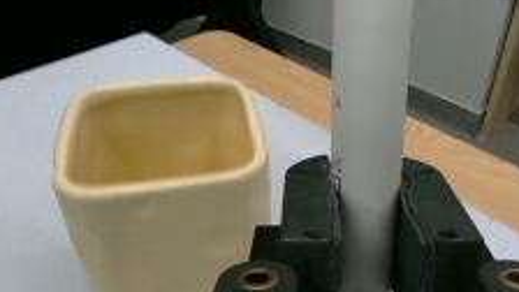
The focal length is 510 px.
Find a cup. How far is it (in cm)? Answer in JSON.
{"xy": [163, 161], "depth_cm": 26.6}
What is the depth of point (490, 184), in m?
0.396
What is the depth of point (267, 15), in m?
1.815
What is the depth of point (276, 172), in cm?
36.5
